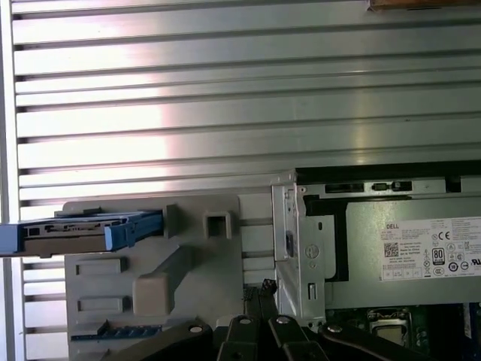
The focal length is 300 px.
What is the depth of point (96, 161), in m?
0.372
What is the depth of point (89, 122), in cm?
37.3
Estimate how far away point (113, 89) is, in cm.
37.3
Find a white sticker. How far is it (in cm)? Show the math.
Location: (426, 248)
Endpoints: (429, 220), (432, 278)
Span in pixels = √((432 - 429)² + (278 - 220)²) = 58 px
Actual span ≈ 4.2 cm
Distance from the camera = focal length · actual span / span in pixels = 300 · 4.2 / 58 = 21.7 cm
